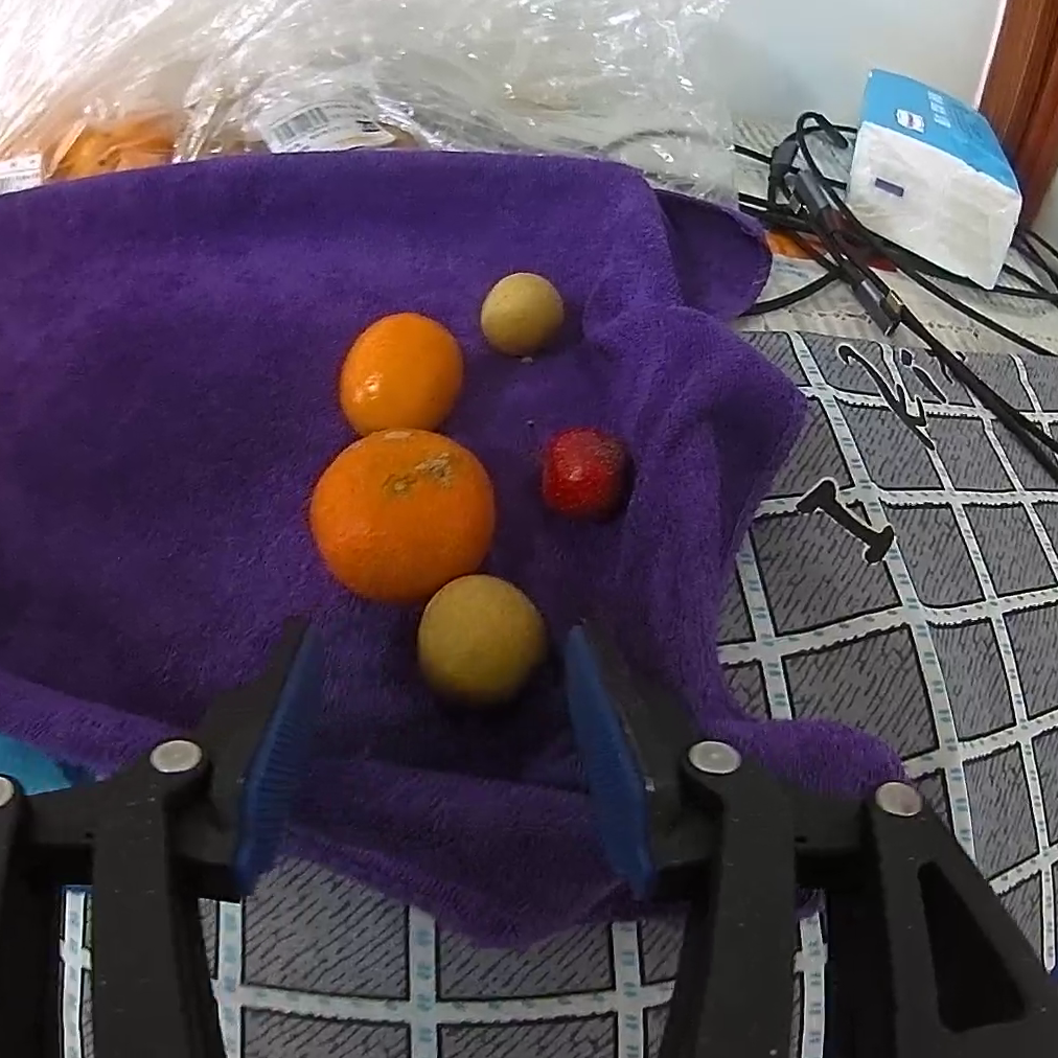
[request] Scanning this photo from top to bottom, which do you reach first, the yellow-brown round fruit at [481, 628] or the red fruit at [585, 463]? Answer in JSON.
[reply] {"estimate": "the red fruit"}
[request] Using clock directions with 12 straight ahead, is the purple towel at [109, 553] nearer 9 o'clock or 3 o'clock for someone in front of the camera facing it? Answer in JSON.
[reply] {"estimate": "3 o'clock"}
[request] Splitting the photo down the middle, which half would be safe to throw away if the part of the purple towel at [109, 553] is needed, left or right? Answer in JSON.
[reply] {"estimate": "right"}
